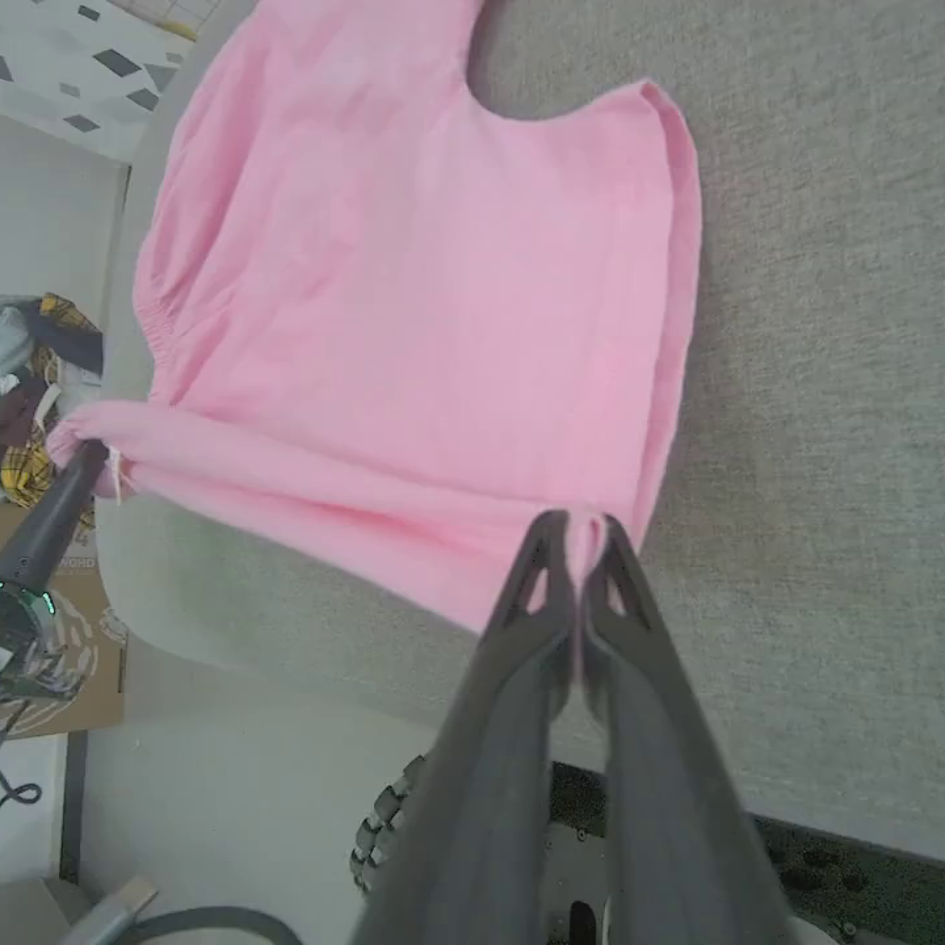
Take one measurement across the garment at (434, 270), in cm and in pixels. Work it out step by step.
Real span ≈ 14.7 cm
Edge pixels: (319, 557), (496, 116)
Apparent span = sqrt((496 - 319)^2 + (557 - 116)^2) = 475 px
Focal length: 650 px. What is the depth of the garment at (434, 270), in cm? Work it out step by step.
Depth = focal length * real span / apparent span = 650 * 14.7 / 475 = 20.1 cm
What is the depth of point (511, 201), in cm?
18.6
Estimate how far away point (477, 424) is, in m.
0.184
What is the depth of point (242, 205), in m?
0.308
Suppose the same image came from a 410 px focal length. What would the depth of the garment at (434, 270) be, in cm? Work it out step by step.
Depth = focal length * real span / apparent span = 410 * 14.7 / 475 = 12.7 cm
